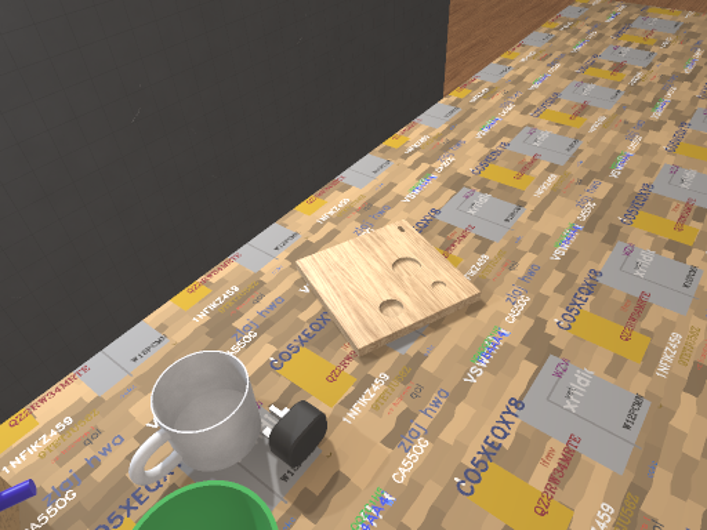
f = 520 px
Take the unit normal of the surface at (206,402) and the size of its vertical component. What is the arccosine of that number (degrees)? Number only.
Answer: 1
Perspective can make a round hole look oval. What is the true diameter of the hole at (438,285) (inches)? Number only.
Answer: 0.6
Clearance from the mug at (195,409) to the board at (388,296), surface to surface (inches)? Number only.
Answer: 4.0
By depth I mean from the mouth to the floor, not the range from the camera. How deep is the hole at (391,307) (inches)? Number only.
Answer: 0.2
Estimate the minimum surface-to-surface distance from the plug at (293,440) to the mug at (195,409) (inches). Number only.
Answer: 0.2
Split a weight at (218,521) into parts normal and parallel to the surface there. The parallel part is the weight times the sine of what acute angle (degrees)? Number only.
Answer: 61
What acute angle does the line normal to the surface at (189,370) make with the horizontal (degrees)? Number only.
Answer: 0
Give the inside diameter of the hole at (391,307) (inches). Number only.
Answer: 0.9
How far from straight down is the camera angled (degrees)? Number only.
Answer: 48
